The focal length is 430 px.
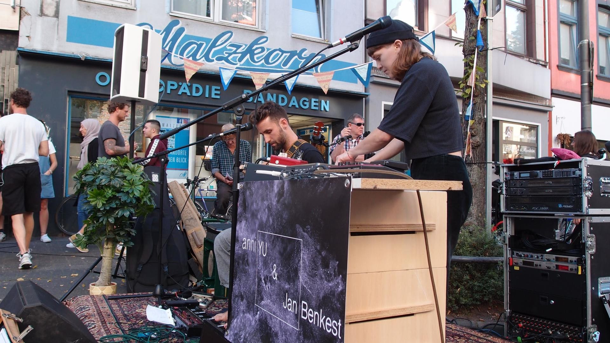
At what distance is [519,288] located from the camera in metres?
3.29

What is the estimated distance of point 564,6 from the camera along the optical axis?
12930 millimetres

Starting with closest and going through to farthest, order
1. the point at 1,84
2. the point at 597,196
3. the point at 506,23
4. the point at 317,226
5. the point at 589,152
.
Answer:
the point at 317,226
the point at 597,196
the point at 589,152
the point at 1,84
the point at 506,23

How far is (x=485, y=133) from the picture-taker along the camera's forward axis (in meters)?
5.02

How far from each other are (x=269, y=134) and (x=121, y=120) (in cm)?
262

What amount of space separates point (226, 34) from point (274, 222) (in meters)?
7.22

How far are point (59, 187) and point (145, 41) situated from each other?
12.5 feet

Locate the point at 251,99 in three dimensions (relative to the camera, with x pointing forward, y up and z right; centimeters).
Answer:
(780, 131, -98)

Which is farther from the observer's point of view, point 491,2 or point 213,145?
point 213,145

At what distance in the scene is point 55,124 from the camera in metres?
6.98

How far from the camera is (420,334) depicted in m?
1.79

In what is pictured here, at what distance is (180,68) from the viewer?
7.83 metres

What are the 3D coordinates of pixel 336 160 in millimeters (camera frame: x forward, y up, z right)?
(2258, 58, 167)

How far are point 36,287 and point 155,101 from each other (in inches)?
104

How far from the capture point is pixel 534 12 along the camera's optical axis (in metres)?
12.1

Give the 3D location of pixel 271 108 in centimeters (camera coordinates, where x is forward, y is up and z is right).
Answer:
(358, 52, -28)

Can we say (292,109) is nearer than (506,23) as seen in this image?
Yes

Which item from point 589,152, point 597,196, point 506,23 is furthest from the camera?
point 506,23

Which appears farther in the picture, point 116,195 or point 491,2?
point 491,2

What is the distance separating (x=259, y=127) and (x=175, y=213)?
2.01 m

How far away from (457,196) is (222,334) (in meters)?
1.36

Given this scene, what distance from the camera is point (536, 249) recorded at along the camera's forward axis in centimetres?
325

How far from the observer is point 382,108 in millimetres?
9875
